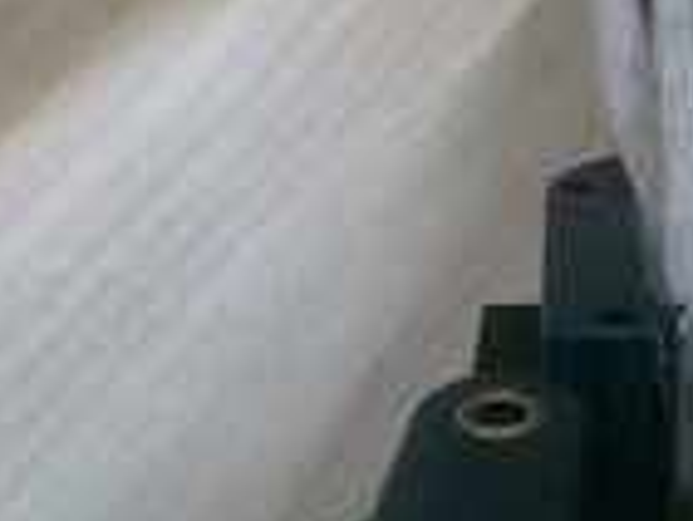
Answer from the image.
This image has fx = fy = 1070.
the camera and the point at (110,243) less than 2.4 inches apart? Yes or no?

No

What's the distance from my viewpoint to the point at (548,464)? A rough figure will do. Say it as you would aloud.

Three inches

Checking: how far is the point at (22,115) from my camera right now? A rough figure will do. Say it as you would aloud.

Six inches

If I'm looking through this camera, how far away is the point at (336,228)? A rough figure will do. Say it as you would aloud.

Five inches

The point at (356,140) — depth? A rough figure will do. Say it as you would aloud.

Six inches

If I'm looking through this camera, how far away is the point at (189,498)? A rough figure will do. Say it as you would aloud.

Five inches

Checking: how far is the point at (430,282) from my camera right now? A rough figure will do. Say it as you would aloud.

Five inches

